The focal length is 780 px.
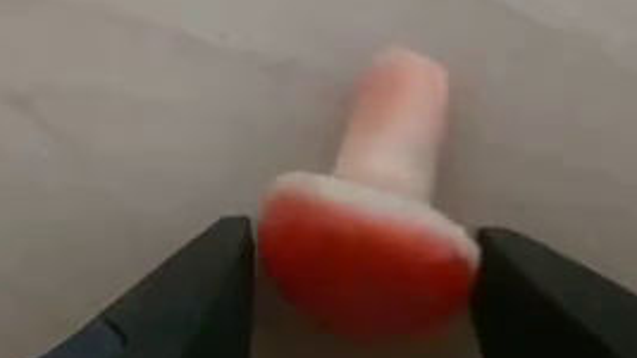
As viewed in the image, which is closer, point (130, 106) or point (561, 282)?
point (561, 282)

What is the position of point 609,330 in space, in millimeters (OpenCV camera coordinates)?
(28, 14, 76)

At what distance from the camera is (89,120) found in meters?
0.108

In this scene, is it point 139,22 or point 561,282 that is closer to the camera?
point 561,282

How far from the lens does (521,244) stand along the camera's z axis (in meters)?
0.099

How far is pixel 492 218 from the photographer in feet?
0.356

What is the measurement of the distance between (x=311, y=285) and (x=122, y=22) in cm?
4.5

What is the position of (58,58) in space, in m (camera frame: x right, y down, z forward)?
(-0.037, -0.017, 0.108)

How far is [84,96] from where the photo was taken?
0.108 metres

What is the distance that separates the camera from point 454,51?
0.108 m

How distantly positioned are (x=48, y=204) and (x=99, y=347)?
0.151 ft

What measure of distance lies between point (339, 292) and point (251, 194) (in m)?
0.020

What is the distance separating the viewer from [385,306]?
0.319 ft

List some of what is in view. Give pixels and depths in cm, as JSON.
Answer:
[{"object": "red mushroom", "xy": [366, 232], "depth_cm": 9.4}]

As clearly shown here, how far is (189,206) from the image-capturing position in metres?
0.108

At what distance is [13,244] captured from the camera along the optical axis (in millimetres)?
109
